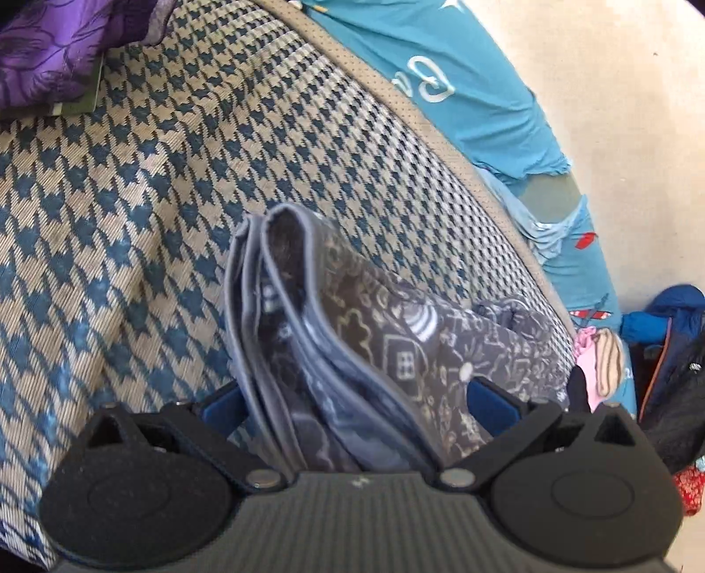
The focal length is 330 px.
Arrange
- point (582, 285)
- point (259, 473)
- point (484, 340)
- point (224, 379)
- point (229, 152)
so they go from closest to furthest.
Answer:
point (259, 473) → point (224, 379) → point (229, 152) → point (484, 340) → point (582, 285)

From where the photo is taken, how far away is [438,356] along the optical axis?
9.01 inches

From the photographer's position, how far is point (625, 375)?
0.779 meters

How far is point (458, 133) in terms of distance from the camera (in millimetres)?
422

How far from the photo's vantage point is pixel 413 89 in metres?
0.370

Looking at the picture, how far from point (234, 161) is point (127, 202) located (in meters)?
0.083

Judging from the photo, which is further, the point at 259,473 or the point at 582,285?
the point at 582,285

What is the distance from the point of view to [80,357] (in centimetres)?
10.0

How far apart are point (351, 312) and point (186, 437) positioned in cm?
11.9

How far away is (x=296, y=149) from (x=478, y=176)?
1.073 ft

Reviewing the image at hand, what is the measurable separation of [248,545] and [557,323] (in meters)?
0.790

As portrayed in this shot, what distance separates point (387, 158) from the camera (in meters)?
0.324

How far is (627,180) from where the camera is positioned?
1.671ft

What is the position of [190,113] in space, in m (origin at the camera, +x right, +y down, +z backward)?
(-0.110, -0.123, -0.166)

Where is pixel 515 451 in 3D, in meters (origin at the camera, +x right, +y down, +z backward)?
(0.038, 0.036, -0.068)

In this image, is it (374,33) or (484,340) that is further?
(374,33)

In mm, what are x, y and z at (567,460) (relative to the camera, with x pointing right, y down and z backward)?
(49, 37, -60)

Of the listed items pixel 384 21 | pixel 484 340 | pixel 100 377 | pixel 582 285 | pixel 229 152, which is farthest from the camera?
pixel 582 285

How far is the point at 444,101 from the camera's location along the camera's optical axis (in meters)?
0.385

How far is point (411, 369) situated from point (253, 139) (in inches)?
7.61

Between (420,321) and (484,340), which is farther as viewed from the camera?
(484,340)

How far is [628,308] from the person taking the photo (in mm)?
886

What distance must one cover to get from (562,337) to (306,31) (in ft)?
2.542
